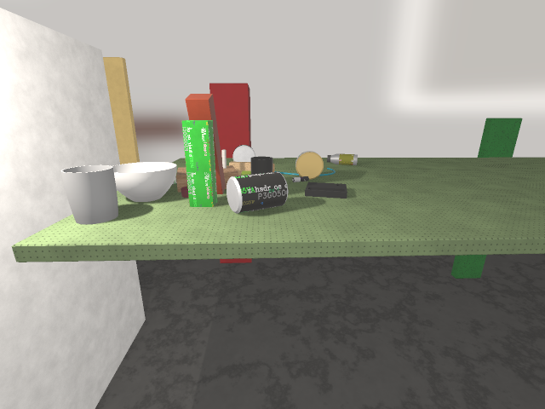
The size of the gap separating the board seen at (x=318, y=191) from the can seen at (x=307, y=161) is 10.4 centimetres.
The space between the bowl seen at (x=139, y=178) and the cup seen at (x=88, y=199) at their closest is 2.5 centimetres.
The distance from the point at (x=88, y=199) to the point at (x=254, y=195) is 29.0 centimetres.
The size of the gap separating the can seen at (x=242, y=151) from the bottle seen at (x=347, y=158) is 29.6 centimetres.
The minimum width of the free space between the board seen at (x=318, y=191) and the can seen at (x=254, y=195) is 9.2 centimetres.
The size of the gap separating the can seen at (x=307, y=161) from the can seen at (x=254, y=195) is 24.3 centimetres.
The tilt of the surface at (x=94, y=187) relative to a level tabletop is 89°.
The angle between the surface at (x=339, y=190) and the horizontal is 5°.
